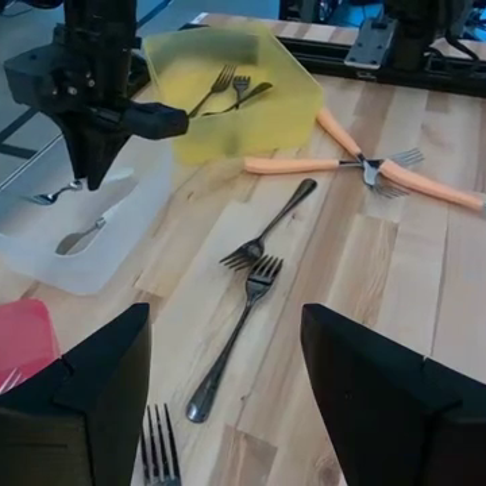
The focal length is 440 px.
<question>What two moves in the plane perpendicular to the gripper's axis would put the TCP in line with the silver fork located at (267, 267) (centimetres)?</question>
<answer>You'd move 6.5 centimetres right and 10.4 centimetres down.</answer>
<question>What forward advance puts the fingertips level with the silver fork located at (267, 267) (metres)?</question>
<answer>0.286 metres in the pointing direction.</answer>
